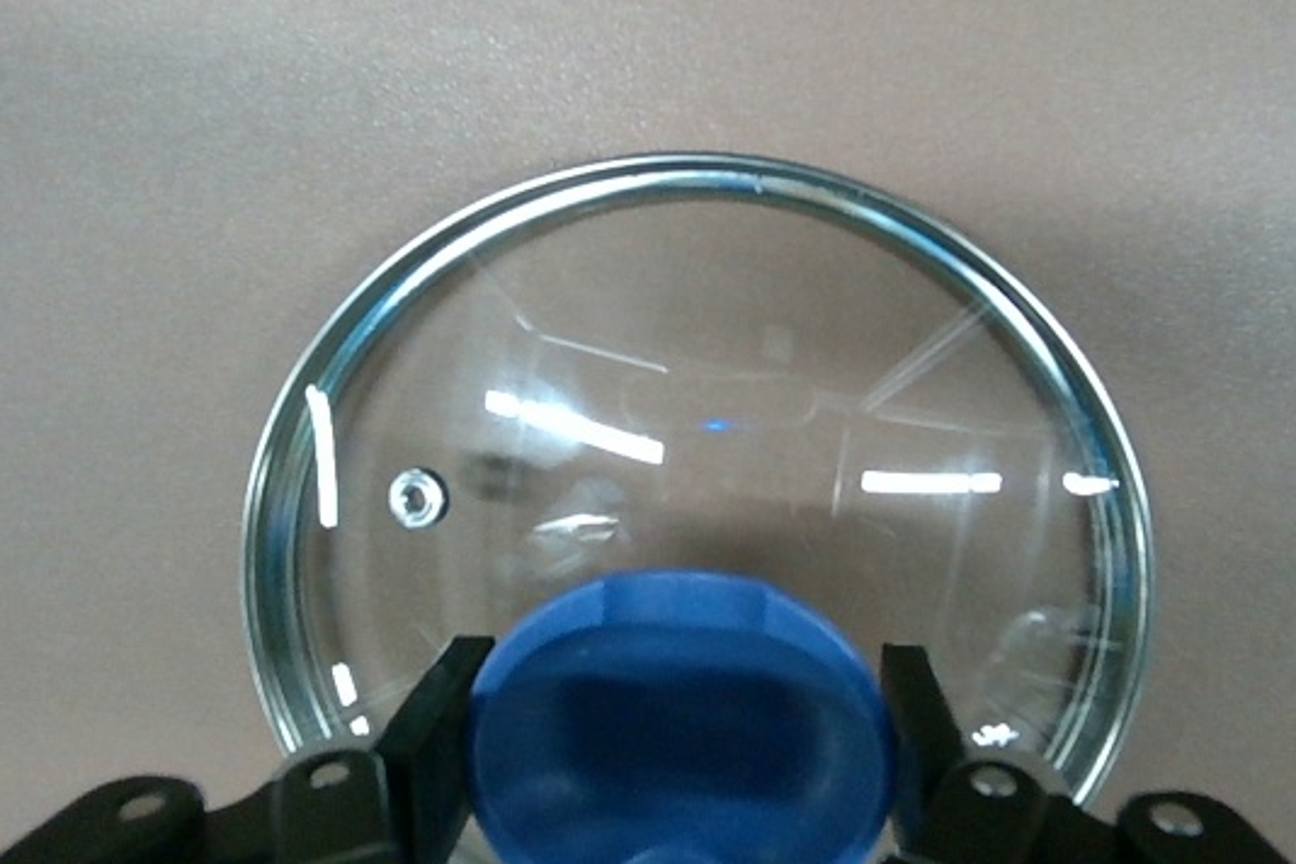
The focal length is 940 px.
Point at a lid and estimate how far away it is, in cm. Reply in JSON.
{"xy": [724, 365], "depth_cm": 17.9}
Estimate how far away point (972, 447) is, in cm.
18.0
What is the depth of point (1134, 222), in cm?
17.1
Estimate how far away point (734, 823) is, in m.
0.14
